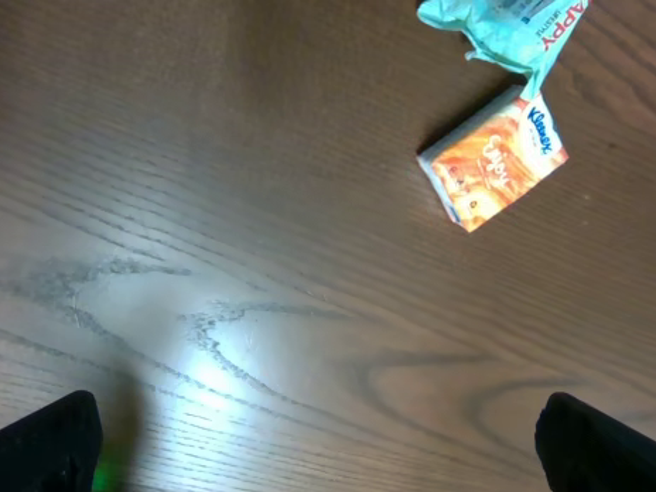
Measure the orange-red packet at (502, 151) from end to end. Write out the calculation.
Actual size: about 7.5 cm
Opposite edges: (439, 197), (550, 117)
Size in pixels = sqrt((550 - 439)^2 + (197 - 117)^2) = 137 px
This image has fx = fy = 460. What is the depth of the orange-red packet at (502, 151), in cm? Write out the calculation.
Distance from the camera = focal length * actual size / size in pixels = 460 * 7.5 / 137 = 25.2 cm
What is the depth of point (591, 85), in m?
0.282
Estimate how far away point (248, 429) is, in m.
0.320
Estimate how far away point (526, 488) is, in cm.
38.0
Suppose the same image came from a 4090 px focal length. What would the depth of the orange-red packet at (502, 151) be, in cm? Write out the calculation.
Distance from the camera = focal length * actual size / size in pixels = 4090 * 7.5 / 137 = 223.9 cm
